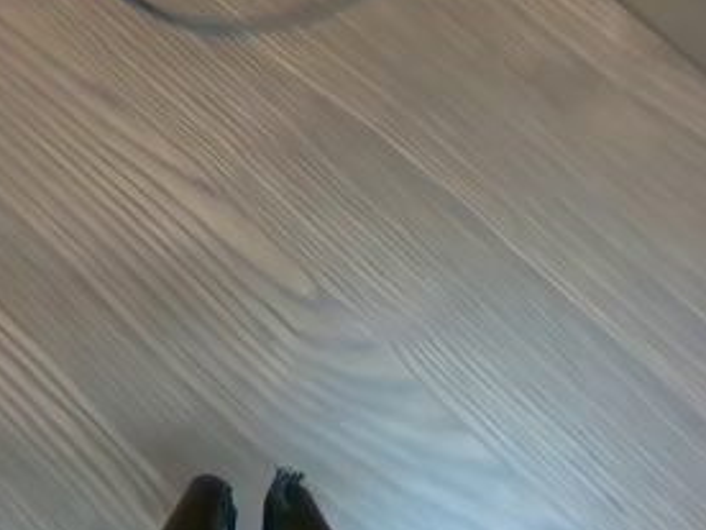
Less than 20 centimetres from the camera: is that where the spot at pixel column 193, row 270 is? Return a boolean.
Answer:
False
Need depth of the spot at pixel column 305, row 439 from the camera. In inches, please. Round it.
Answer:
16 inches.
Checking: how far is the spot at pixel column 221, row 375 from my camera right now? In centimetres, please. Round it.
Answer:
42 centimetres.
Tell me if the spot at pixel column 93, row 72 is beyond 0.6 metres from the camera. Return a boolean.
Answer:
False
